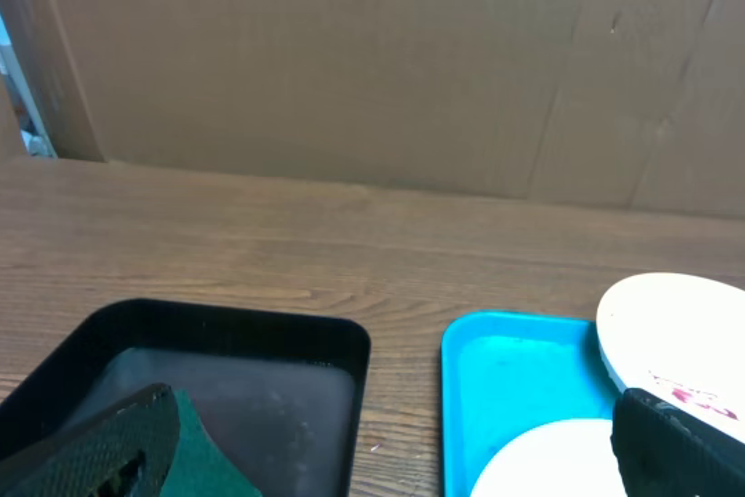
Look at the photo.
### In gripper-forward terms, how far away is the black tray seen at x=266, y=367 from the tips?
Approximately 7.0 in.

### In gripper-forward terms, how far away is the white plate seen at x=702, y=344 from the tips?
Approximately 8.8 in.

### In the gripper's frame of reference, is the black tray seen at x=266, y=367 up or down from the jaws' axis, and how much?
Down 5.6 in.

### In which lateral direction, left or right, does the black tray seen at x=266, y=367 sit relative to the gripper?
Left.

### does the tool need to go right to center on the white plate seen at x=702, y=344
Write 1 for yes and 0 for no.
1

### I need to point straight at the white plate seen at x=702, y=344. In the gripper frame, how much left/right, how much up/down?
Right 9.9 in and down 6.2 in.

